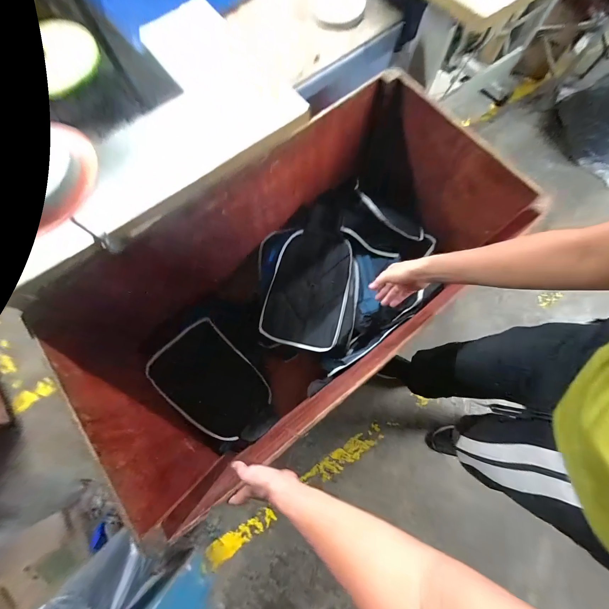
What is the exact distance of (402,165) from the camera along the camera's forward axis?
929 millimetres

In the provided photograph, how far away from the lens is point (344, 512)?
38.6 cm

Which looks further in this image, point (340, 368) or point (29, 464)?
point (29, 464)

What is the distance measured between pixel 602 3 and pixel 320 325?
1.75m

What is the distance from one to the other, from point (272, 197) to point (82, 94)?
1.14m

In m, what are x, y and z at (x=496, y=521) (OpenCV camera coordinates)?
(0.858, 0.972, 1.211)

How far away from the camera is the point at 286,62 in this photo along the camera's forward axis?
117.7 centimetres

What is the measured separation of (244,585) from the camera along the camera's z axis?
101.9cm

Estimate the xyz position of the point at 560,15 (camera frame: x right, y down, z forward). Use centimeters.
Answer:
(117.2, -132.1, 123.8)

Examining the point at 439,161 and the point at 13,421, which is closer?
the point at 439,161

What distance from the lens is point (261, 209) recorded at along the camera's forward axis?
94.5cm

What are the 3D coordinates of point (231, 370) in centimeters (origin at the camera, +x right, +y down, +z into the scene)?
(-28.4, 25.7, 105.8)

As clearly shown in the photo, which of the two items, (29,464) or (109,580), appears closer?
(109,580)

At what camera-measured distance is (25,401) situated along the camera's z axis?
48.87 inches

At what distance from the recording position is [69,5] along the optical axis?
53.18 inches

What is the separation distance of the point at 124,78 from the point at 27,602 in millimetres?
2381

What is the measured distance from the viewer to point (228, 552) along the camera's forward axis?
1042mm

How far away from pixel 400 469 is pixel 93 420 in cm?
116.5

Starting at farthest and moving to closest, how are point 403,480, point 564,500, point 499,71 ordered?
1. point 499,71
2. point 403,480
3. point 564,500

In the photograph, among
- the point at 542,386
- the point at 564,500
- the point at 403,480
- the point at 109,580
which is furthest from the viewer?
the point at 403,480

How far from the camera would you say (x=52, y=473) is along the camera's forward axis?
1.25 metres

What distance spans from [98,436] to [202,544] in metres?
0.76

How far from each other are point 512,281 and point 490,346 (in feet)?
0.85
